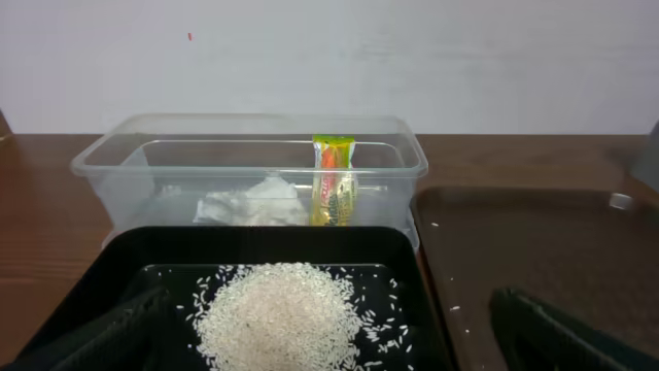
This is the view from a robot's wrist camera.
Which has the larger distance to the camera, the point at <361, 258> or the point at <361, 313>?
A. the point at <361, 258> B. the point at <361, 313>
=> A. the point at <361, 258>
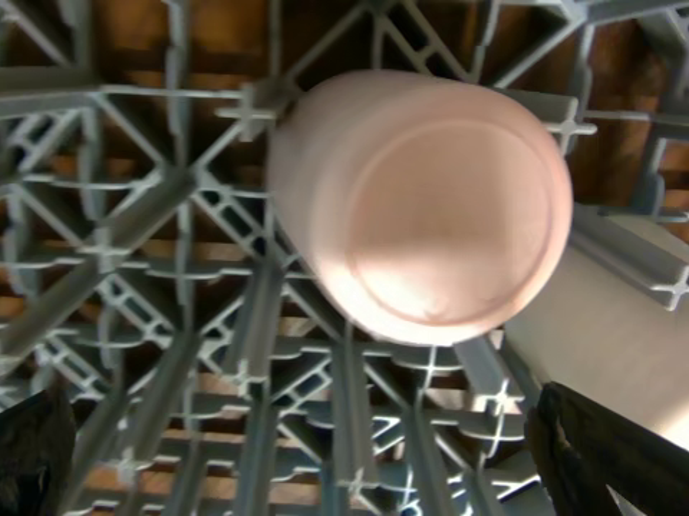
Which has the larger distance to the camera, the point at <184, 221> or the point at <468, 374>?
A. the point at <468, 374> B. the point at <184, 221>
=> B. the point at <184, 221>
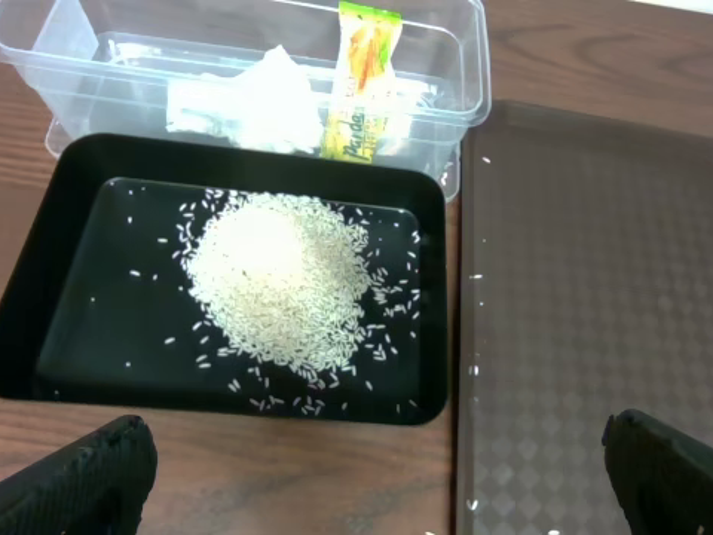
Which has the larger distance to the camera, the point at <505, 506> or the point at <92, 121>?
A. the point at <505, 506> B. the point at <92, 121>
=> B. the point at <92, 121>
